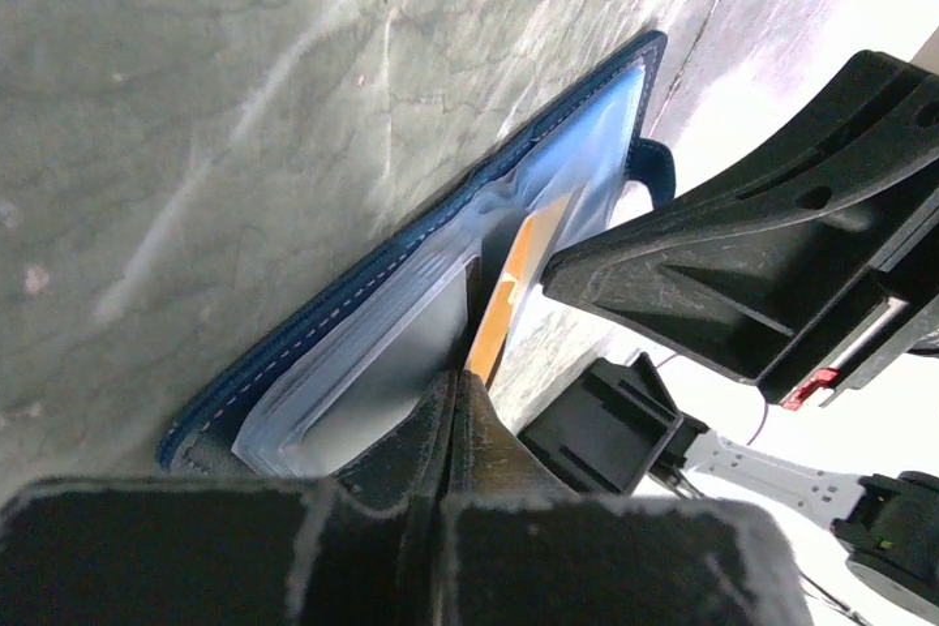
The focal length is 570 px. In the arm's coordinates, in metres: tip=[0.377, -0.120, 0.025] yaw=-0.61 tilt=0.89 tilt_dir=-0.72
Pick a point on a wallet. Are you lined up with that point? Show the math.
Wallet: at (414, 318)
Going straight down, the gripper lands at: (432, 360)
Gap right in the image ≈ -0.003 m
Gap up in the image ≈ 0.024 m
Image right, in the arm's axes = (cos(yaw), sin(yaw)) = (cos(-0.61), sin(-0.61)) = (0.820, -0.573)
Image up, in the arm's axes = (-sin(yaw), cos(yaw)) = (0.573, 0.820)
Move = gap right × image right + gap up × image up = -0.003 × (0.820, -0.573) + 0.024 × (0.573, 0.820) = (0.011, 0.021) m
Target = tip + move = (0.377, -0.120) + (0.011, 0.021) = (0.388, -0.099) m
Length of the move = √(0.011² + 0.021²) = 0.024 m
Lined up (within 0.02 m)? 0.024 ≥ 0.02, so no
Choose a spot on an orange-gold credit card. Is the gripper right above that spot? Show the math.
Orange-gold credit card: at (536, 234)
Going straight down, the gripper lands at: (432, 360)
Gap right in the image ≈ 0.044 m
Gap up in the image ≈ 0.015 m
Image right, in the arm's axes = (cos(yaw), sin(yaw)) = (cos(-0.61), sin(-0.61)) = (0.820, -0.573)
Image up, in the arm's axes = (-sin(yaw), cos(yaw)) = (0.573, 0.820)
Move = gap right × image right + gap up × image up = 0.044 × (0.820, -0.573) + 0.015 × (0.573, 0.820) = (0.045, -0.013) m
Target = tip + move = (0.377, -0.120) + (0.045, -0.013) = (0.422, -0.133) m
Length of the move = √(0.045² + (-0.013)²) = 0.047 m
Lined up (within 0.02 m)? 0.047 ≥ 0.02, so no
